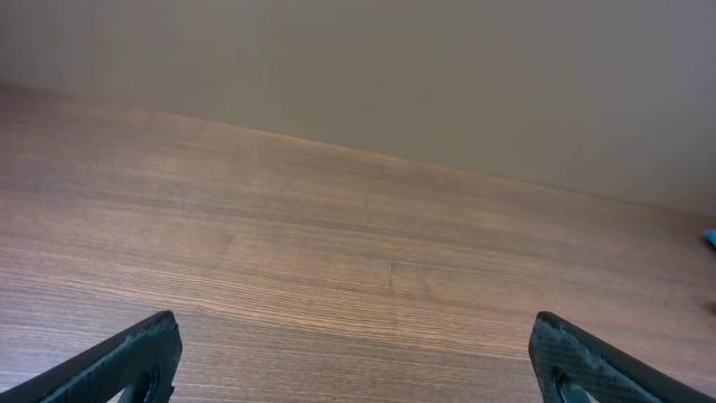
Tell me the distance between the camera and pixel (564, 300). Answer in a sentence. The depth is 0.387 metres.
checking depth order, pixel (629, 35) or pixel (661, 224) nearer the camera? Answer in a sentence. Pixel (629, 35) is nearer the lens.
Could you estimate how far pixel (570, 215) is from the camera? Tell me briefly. Roughly 0.565 metres.
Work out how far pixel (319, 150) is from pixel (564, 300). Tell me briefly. roughly 0.388 metres
